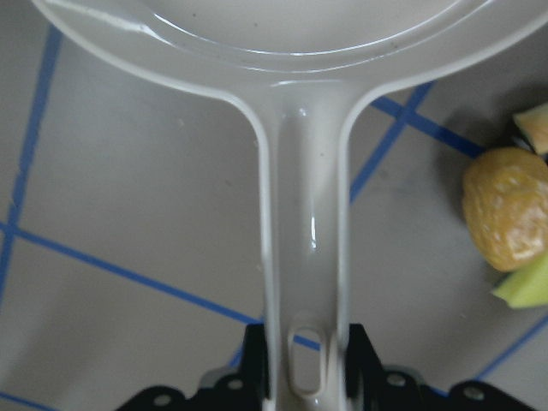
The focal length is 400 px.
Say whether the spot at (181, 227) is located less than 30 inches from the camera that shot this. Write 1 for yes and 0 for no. 1
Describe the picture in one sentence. A gripper holds a glossy white utensil by its handle above a grey surface with blue lines, with a rounded yellowish-brown item and a green piece at the right.
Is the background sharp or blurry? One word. Blurry
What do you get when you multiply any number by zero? Always zero
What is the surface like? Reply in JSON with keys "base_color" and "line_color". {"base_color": "grey", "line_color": "blue"}
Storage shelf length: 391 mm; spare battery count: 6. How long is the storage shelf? The storage shelf is 391 mm long.
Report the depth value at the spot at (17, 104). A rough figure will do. Approximately 11 inches
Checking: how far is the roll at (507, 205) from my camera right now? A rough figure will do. Approximately 10 inches
